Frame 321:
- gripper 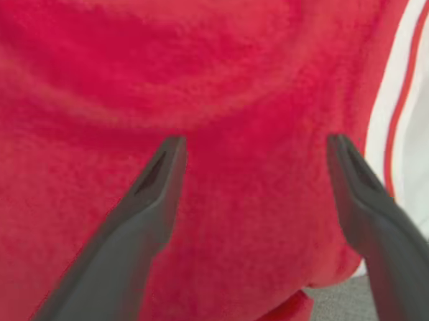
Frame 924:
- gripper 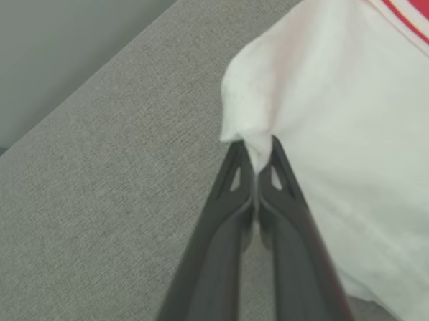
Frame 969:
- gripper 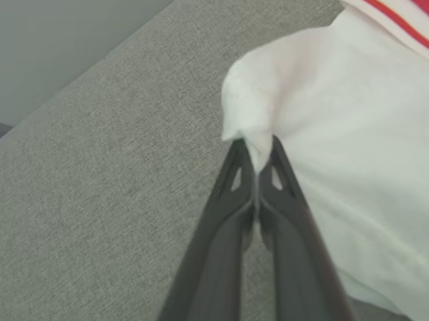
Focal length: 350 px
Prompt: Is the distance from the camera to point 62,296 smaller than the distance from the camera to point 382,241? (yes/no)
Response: no

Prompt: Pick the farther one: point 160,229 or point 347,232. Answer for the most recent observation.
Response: point 160,229

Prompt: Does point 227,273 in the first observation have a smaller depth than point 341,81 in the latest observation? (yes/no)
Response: yes

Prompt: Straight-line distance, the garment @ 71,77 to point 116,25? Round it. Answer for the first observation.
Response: around 1 inch

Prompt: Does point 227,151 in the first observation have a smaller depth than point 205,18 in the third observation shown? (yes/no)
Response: yes

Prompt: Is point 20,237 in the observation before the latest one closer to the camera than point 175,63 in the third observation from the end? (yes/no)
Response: no

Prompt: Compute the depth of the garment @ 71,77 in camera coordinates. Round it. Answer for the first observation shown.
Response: around 5 inches

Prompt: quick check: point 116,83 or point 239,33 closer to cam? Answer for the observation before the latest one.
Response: point 239,33

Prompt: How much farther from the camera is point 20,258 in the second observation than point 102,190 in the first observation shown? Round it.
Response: 5 inches

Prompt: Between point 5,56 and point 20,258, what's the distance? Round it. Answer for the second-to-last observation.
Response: around 12 inches

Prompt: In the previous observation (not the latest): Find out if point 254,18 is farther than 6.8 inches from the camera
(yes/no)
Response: yes

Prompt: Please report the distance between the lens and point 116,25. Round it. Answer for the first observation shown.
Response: around 5 inches

